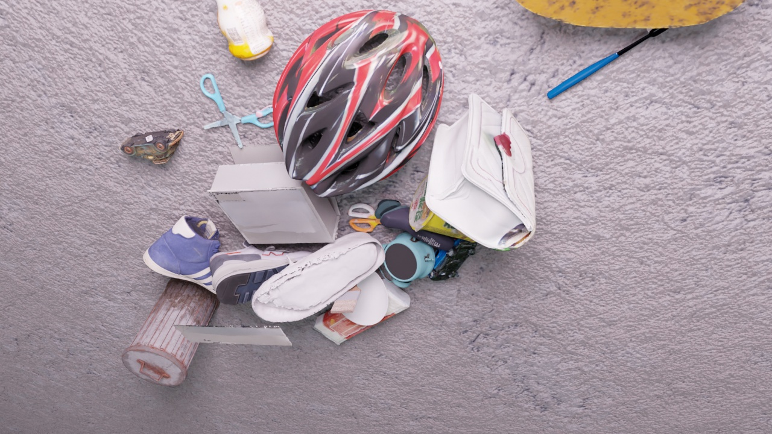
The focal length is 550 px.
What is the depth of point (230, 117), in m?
0.86
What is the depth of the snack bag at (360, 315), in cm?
114.7
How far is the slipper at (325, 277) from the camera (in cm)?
96.9
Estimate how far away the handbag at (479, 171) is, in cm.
75.0
